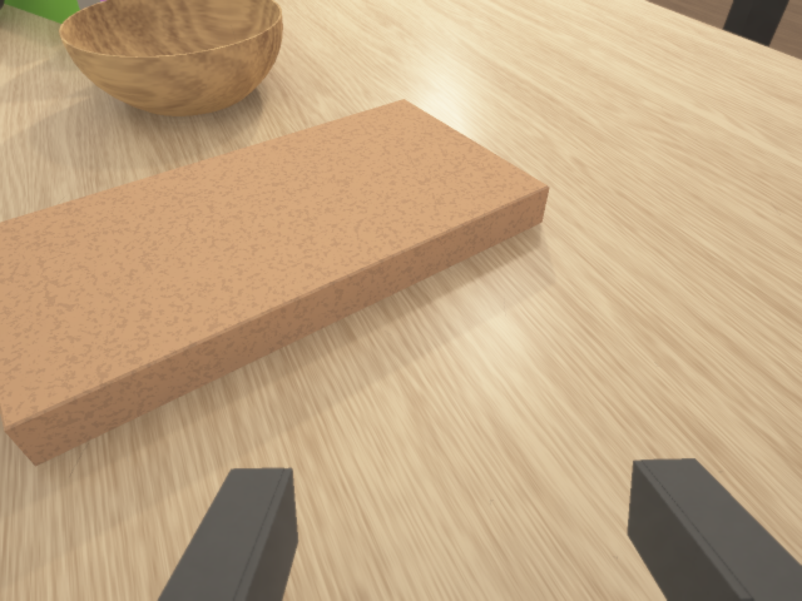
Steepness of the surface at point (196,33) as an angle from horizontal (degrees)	55
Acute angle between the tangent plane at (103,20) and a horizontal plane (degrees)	80
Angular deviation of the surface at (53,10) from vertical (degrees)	0
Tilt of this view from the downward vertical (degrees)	46
